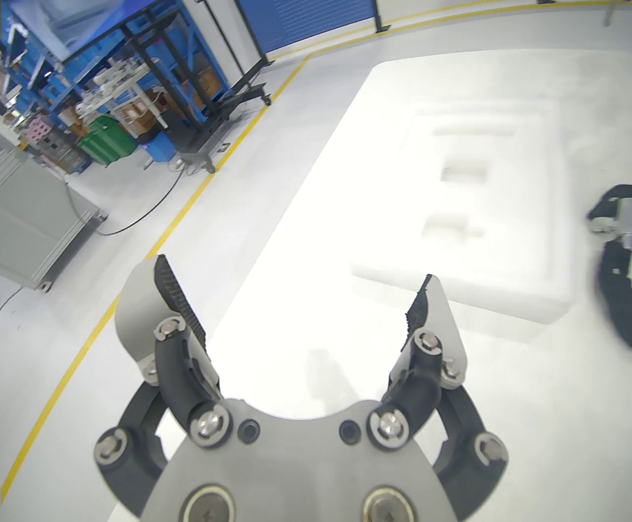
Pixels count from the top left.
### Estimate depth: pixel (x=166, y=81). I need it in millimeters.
From the lens, pixel (x=166, y=81) is about 1852 mm away.

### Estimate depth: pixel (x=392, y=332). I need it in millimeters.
From the lens, pixel (x=392, y=332) is about 242 mm away.

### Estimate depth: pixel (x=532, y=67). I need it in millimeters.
From the lens, pixel (x=532, y=67) is about 384 mm away.

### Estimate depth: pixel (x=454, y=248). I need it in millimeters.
From the lens, pixel (x=454, y=248) is about 232 mm away.

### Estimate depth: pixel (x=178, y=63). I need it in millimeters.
From the lens, pixel (x=178, y=63) is about 1902 mm away.

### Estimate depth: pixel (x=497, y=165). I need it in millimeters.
From the lens, pixel (x=497, y=165) is about 266 mm away.

